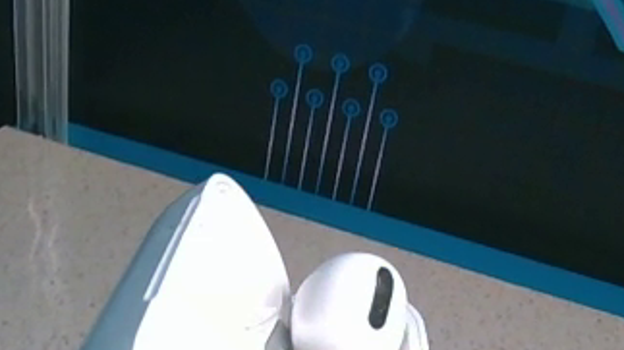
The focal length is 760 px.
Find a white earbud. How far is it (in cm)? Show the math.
Location: (346, 320)
Opposite edges: (290, 327), (404, 327)
Size in pixels = 404 - 290 = 114 px
True size ~ 1.4 cm
Depth = focal length * true size / size in pixels = 760 * 1.4 / 114 = 9.3 cm
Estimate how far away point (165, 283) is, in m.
0.071
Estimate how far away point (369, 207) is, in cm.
74.3
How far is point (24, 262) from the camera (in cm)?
56.1
